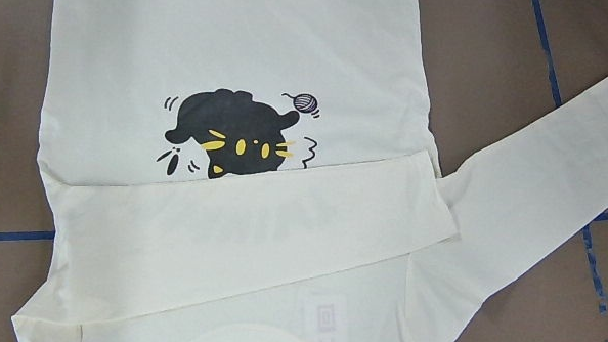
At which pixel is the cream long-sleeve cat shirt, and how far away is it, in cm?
(249, 196), 84.1 cm
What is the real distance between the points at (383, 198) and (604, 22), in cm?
41.6
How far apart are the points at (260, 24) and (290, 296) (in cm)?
36.7
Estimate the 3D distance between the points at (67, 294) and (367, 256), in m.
0.34
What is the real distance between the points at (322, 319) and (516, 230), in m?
0.26
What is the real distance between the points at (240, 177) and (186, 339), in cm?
19.6
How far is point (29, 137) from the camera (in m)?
0.87
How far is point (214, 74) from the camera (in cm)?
91.7
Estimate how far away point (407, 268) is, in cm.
81.6
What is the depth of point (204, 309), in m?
0.79
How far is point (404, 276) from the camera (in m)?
0.81
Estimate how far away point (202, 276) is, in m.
0.81
